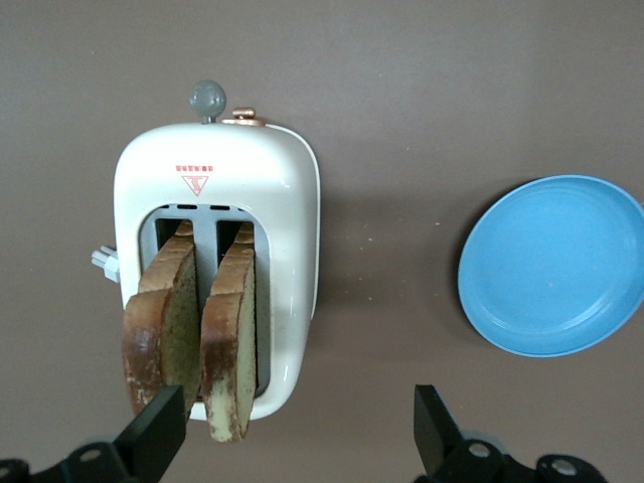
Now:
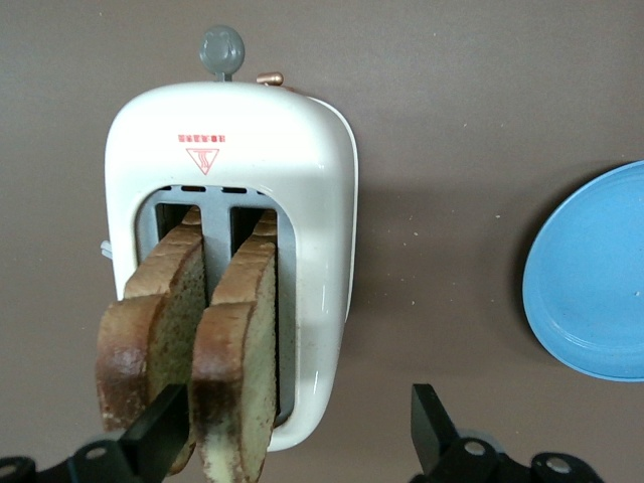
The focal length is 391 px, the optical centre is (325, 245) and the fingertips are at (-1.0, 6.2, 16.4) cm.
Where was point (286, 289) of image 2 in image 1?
[262, 284]
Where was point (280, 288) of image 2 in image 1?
[257, 284]
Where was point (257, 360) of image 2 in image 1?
[244, 339]
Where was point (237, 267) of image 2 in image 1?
[227, 267]
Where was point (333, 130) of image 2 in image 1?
[297, 159]
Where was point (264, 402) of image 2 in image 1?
[248, 375]
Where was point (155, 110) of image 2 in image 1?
[157, 146]
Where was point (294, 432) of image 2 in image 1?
[271, 401]
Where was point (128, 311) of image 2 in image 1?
[144, 301]
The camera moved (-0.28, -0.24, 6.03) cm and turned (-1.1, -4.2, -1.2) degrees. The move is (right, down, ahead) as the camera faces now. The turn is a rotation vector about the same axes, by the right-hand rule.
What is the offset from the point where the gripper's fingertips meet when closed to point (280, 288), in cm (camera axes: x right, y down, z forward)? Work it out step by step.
In image 1: (257, 284)
Lens distortion: small
Without the rotation = (257, 284) rotated by (1.1, 4.2, 1.2) degrees = (286, 275)
Shift in y = 275 − 288 = -13 px
Pixels from centre = 275 − 245 = 30 px
Depth = (focal length × move down − pixels from centre × move ahead) ÷ shift = (391 × (-0.24) − 30 × 6.03) ÷ (-13) = (-93.84 − 180.9) ÷ (-13) = -274.74 ÷ (-13) = 21.1 cm
Right of the camera = (x − centre x) × depth ÷ focal length = (280 − 325) × 21.1 ÷ 391 = -2.4 cm
Down from the camera = (y − centre y) × depth ÷ focal length = (288 − 245) × 21.1 ÷ 391 = 2.3 cm
Offset = (right, down, depth) − fingertips = (-2.4, 2.3, 21.1) − (-1.0, 6.2, 16.4) = (-1.4, -3.9, 4.7) cm
Is that point where the fingertips would close? no
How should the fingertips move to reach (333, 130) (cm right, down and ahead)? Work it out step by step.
In image 1: (297, 159)
Lens distortion: small
Without the rotation = (297, 159) rotated by (1.1, 4.2, 1.2) degrees = (328, 151)
Shift in y = 151 − 130 = 21 px
Pixels from centre = 151 − 245 = -94 px
Depth = (focal length × move down − pixels from centre × move ahead) ÷ shift = (391 × (-0.24) − (-94) × 6.03) ÷ 21 = (-93.84 − (-566.82)) ÷ 21 = 472.98 ÷ 21 = 22.5 cm
Right of the camera = (x − centre x) × depth ÷ focal length = (333 − 325) × 22.5 ÷ 391 = 0.5 cm
Down from the camera = (y − centre y) × depth ÷ focal length = (130 − 245) × 22.5 ÷ 391 = -6.6 cm
Offset = (right, down, depth) − fingertips = (0.5, -6.6, 22.5) − (-1.0, 6.2, 16.4) = (1.5, -12.8, 6.1) cm
Is that point where the fingertips would close? no
